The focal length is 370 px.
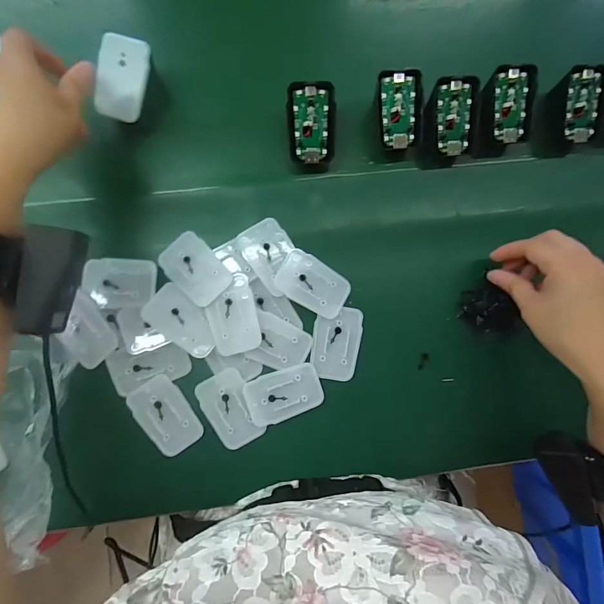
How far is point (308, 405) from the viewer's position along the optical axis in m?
0.345

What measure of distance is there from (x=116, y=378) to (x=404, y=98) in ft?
1.212

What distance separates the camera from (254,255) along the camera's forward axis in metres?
0.344

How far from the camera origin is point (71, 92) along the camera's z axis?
0.886 ft

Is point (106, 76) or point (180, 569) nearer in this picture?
point (180, 569)

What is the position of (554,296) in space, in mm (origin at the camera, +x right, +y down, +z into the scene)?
(197, -4, 286)

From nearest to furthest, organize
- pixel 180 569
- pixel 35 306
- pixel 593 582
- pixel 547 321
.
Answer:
pixel 180 569, pixel 35 306, pixel 547 321, pixel 593 582

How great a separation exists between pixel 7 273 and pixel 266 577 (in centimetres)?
23.1

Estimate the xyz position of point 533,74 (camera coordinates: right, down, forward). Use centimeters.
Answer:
(21.6, -21.2, 34.2)

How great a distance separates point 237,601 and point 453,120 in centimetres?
40.1

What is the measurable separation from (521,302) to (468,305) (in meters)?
0.052

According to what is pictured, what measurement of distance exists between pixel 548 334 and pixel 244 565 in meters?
0.270

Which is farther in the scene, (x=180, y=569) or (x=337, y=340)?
(x=337, y=340)

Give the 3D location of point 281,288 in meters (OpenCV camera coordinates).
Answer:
(-0.019, -0.012, 0.338)

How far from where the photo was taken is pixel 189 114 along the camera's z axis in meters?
0.716

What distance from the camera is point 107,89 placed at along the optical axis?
1.076ft

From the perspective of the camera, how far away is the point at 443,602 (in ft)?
0.569

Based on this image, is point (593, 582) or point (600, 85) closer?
point (600, 85)

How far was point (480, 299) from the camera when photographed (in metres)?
0.361

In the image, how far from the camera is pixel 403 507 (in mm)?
228

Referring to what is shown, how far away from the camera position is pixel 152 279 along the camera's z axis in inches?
13.02

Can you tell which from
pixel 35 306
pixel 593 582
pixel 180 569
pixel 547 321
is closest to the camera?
pixel 180 569

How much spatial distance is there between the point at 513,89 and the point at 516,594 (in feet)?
1.297
